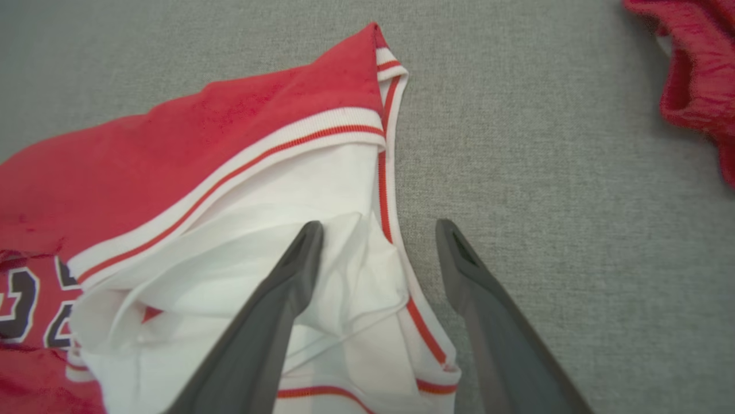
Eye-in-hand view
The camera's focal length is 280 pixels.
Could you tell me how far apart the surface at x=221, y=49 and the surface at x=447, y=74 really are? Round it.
Roughly 0.14 m

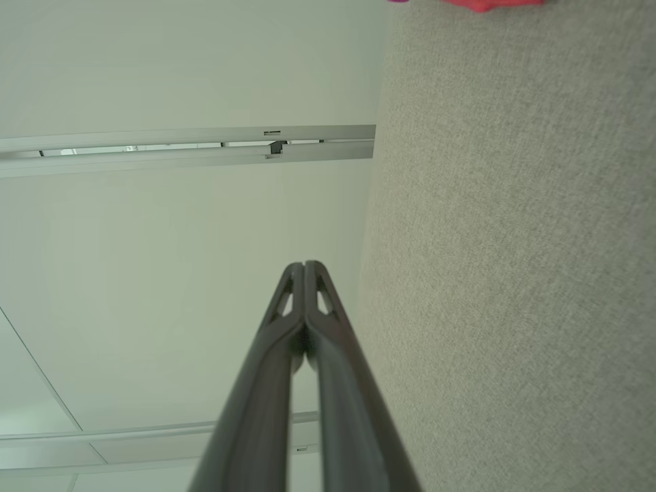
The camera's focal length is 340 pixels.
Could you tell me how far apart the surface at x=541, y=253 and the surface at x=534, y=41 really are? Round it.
Roughly 0.10 m

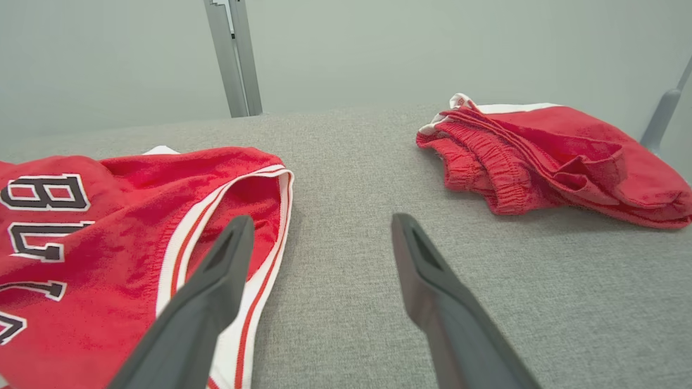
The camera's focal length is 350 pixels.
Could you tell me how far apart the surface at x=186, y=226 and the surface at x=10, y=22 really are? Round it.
Roughly 0.68 m

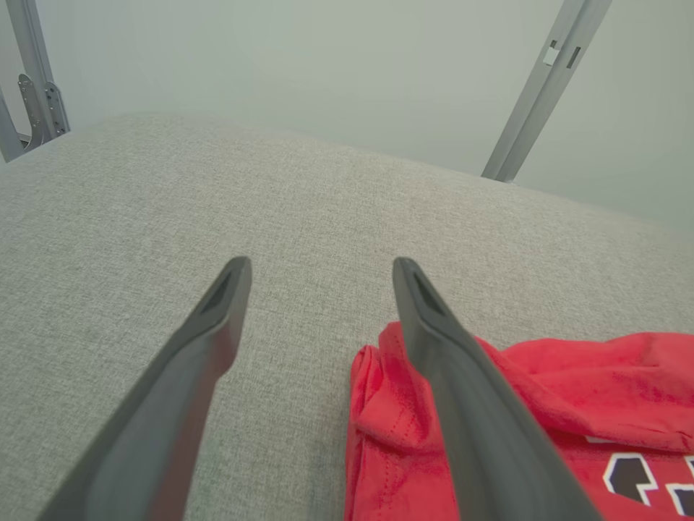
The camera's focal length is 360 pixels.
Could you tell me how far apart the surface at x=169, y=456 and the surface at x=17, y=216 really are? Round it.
Roughly 0.27 m

